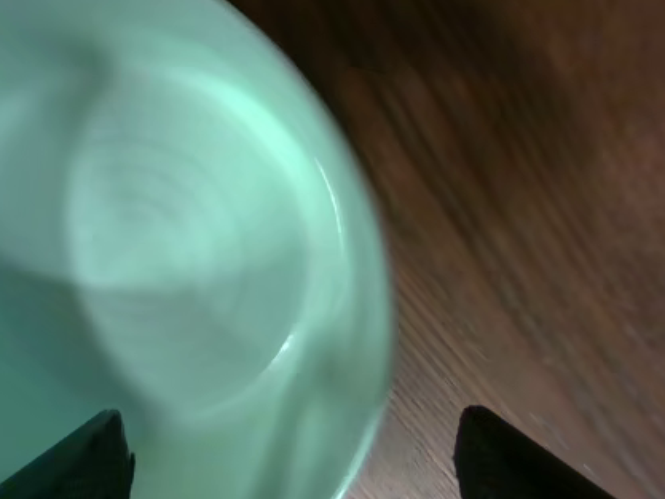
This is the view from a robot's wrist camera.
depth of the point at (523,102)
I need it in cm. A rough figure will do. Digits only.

12

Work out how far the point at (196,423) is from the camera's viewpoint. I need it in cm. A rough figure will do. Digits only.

13

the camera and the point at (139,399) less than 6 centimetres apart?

No.

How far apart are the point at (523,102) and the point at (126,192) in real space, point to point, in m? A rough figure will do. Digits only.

0.09

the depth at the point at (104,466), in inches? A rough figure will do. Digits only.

3

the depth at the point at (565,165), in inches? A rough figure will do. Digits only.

5

